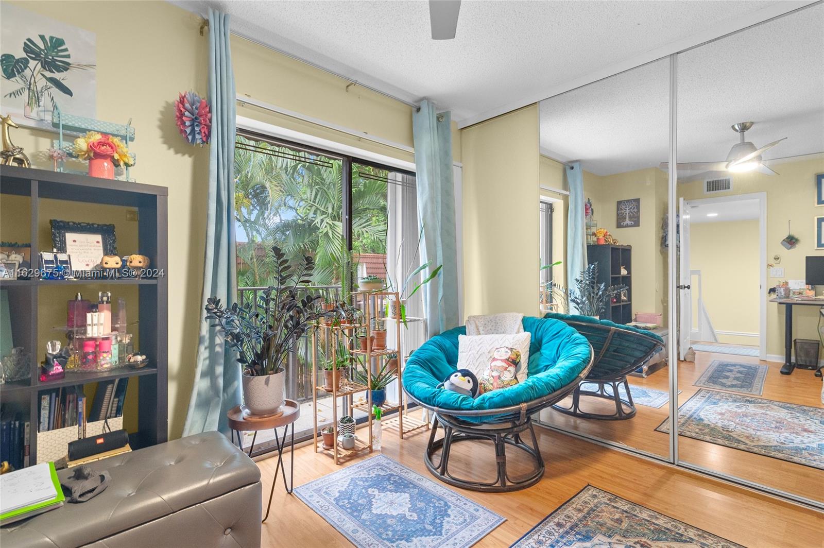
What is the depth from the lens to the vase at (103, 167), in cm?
148.2
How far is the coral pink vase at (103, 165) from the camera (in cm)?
148.2
